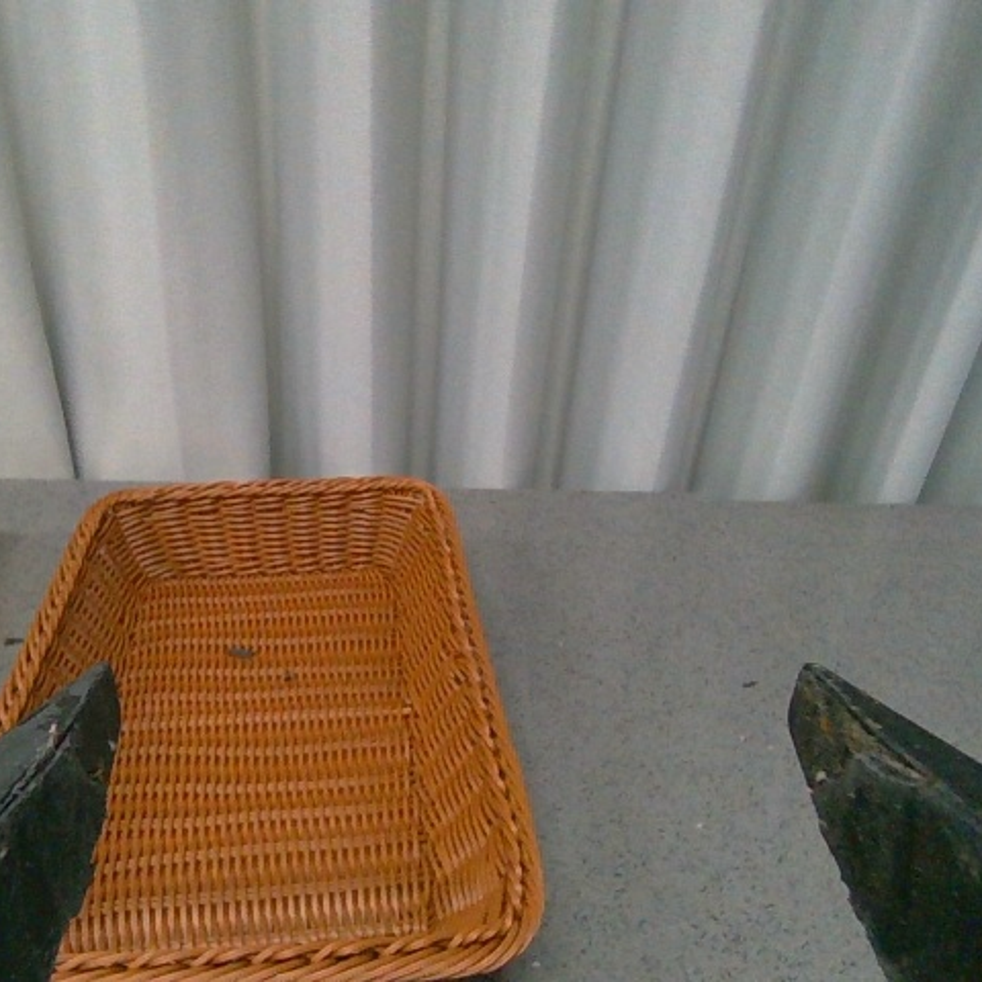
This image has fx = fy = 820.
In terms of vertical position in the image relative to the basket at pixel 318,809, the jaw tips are further up.
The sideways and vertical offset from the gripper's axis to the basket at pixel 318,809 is 36 mm to the left and 272 mm down.
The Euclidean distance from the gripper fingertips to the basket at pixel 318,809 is 342 mm.
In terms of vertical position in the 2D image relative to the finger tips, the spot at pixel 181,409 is further up.
